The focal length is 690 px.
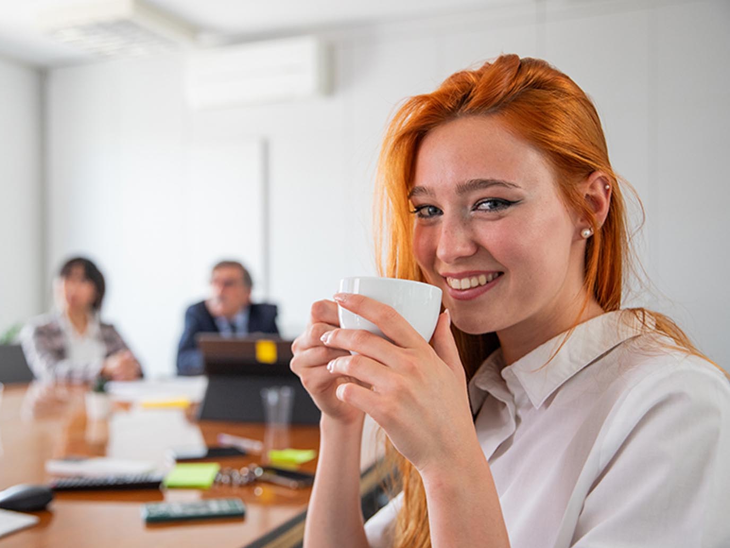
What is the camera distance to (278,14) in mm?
4569

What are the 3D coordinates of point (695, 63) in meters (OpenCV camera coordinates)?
(1.48, -0.94, 3.07)

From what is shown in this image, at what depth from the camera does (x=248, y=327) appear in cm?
406

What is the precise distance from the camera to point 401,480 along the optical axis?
1.25 metres

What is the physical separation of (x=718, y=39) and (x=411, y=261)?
1.86m

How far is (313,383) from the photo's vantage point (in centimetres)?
98

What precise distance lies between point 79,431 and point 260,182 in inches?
121

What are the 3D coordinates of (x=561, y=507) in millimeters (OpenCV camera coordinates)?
(251, 298, 874)

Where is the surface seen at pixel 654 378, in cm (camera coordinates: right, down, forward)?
(36, 13, 85)

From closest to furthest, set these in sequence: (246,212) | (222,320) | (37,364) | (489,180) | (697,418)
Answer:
1. (697,418)
2. (489,180)
3. (37,364)
4. (222,320)
5. (246,212)

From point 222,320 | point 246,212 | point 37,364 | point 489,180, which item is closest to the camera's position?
point 489,180

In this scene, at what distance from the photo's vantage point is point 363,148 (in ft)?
14.6

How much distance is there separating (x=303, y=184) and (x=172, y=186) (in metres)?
1.12

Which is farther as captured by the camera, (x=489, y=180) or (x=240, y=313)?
(x=240, y=313)

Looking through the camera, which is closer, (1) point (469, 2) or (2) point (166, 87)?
(1) point (469, 2)

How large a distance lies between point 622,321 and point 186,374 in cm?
306

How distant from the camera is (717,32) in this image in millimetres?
2800

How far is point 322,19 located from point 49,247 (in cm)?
302

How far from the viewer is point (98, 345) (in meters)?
3.75

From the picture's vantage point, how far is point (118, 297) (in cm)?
543

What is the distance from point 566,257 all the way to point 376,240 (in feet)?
1.22

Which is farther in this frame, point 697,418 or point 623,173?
point 623,173

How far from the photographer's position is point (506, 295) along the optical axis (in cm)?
96
